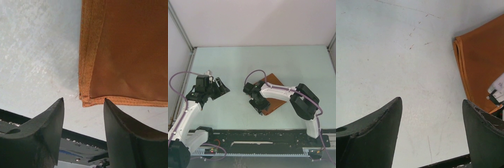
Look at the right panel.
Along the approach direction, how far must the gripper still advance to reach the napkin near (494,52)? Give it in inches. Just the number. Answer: 8.4
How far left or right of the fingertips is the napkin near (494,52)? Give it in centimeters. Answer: 15.2 to the right
